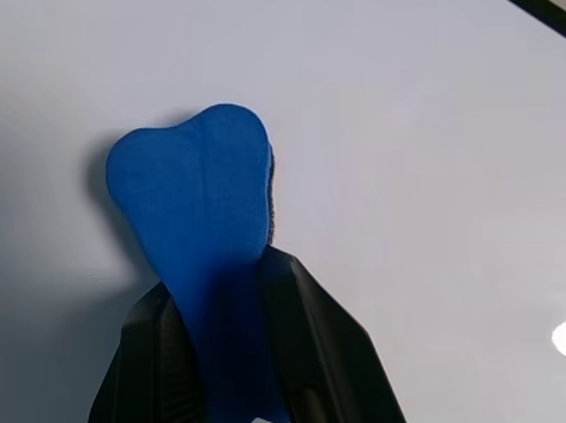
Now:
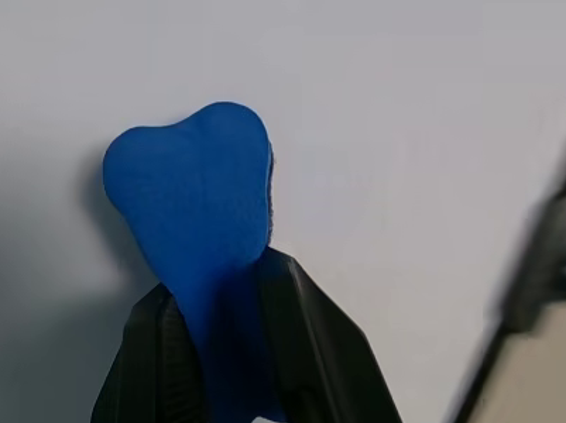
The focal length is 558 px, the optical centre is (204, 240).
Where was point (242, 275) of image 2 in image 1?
moved
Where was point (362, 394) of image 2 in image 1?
on the gripper
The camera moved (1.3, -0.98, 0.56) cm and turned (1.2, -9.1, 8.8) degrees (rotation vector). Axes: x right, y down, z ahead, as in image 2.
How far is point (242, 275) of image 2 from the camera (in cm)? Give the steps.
In image 1: it moved, so can't triangulate
Depth ≈ 12.4 cm
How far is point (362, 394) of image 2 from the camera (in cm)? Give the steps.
In image 1: it moves with the camera, so can't triangulate
Depth ≈ 8.7 cm
